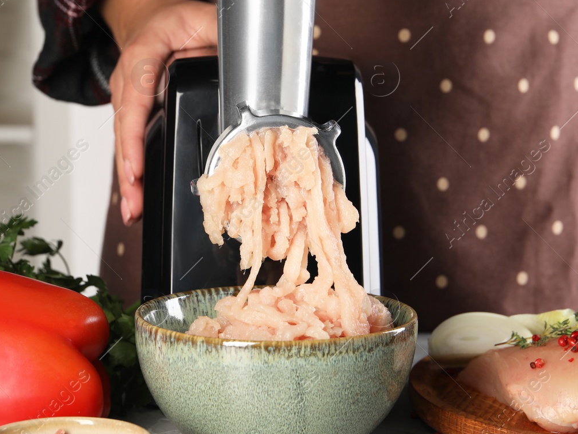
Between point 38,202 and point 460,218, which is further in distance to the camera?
point 38,202

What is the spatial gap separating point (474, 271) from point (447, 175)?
14 cm

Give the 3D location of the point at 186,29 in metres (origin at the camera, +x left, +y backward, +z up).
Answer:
(0.12, -0.92, 0.21)

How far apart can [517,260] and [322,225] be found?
552mm

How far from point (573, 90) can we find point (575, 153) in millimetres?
88

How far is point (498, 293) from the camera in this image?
44.7 inches

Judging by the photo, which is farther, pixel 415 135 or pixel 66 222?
pixel 66 222

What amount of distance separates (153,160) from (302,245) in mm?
212

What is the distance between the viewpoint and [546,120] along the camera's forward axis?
3.71 feet

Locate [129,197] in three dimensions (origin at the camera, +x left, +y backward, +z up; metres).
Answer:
(0.18, -0.91, 0.02)

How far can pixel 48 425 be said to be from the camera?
1.89ft

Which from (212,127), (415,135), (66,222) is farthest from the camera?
(66,222)

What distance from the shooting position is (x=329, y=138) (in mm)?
665

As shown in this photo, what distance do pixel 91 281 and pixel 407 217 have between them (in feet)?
1.51

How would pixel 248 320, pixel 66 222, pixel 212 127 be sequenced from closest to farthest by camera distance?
pixel 248 320 → pixel 212 127 → pixel 66 222

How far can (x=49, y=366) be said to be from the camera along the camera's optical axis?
65cm

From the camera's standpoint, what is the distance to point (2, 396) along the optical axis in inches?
25.0

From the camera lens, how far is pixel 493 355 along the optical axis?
0.73m

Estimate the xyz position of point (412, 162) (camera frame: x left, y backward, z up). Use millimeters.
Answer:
(-164, -1094, 73)

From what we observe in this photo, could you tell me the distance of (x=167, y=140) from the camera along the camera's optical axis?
0.76 m

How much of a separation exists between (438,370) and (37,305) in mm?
382

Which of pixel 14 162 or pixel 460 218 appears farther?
pixel 14 162

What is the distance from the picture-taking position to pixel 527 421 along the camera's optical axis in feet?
2.20
